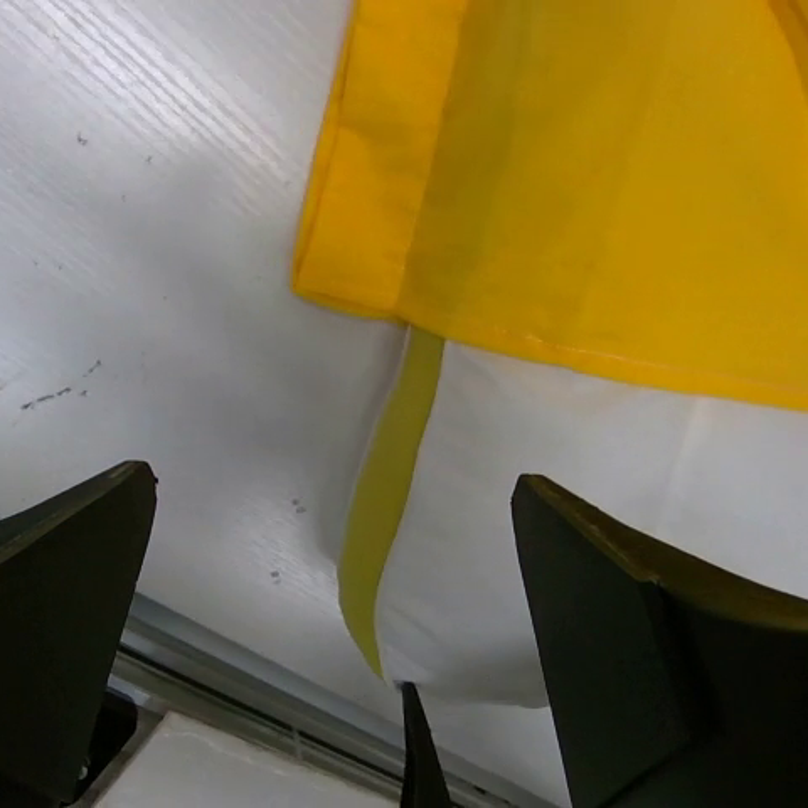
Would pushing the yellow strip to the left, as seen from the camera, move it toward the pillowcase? no
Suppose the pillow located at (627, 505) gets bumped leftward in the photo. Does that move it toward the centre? yes
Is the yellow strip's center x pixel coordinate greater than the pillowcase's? no
